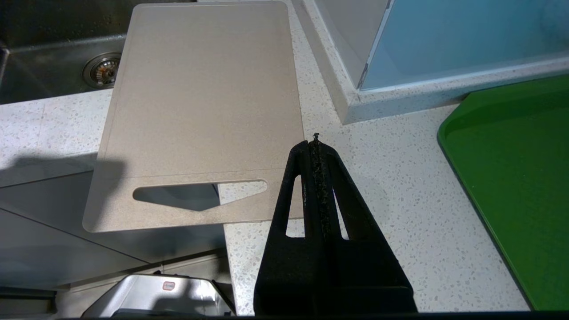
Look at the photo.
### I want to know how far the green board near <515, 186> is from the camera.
about 0.354 metres

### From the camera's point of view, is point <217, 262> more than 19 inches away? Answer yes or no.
yes

